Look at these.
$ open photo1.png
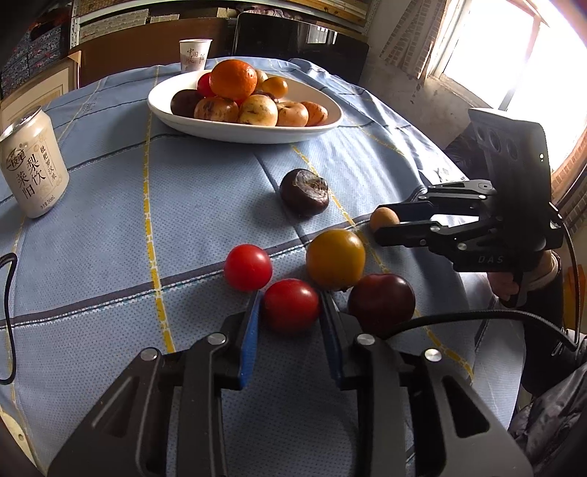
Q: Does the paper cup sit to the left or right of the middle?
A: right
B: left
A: B
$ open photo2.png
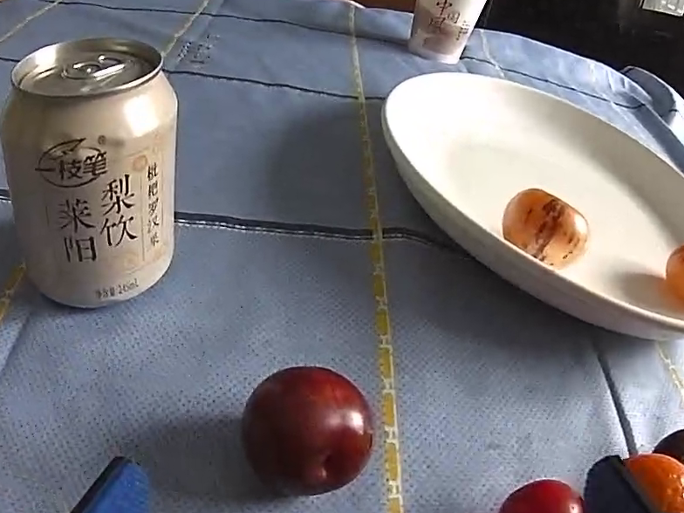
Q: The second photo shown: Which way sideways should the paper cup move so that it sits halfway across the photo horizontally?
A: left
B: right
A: A
